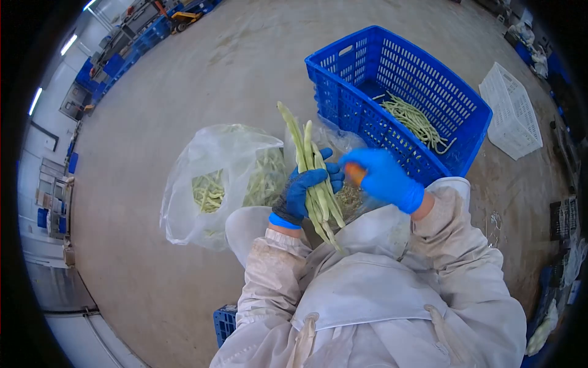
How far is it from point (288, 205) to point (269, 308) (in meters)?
0.19

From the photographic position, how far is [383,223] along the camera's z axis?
1.775 ft

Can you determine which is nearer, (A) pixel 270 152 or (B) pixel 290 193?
(B) pixel 290 193

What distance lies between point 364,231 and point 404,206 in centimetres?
32.3

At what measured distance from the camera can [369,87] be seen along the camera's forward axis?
1.02 metres

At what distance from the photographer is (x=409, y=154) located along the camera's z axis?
0.54 m

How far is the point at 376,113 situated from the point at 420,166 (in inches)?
8.98

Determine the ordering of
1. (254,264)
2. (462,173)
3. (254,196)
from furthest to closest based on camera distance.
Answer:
(254,196) > (462,173) > (254,264)

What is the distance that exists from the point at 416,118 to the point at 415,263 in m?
0.84

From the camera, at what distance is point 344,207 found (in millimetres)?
805

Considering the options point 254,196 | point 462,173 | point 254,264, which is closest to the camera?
point 254,264

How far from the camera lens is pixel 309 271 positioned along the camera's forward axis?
0.43 metres

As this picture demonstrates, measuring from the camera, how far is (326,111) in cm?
83.0

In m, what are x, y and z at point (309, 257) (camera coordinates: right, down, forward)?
(0.008, 0.157, 0.450)

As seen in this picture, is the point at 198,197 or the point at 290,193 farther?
the point at 198,197

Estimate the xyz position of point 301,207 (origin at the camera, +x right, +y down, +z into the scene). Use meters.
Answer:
(-0.009, 0.026, 0.357)

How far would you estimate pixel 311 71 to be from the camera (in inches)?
24.15

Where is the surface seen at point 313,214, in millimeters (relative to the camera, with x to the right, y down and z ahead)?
(14, 41, 373)

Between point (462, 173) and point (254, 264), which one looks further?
point (462, 173)

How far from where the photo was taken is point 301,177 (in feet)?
1.11

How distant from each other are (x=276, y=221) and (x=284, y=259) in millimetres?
75

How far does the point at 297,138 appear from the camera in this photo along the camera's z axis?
34.9 cm

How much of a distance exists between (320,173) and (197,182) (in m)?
0.64
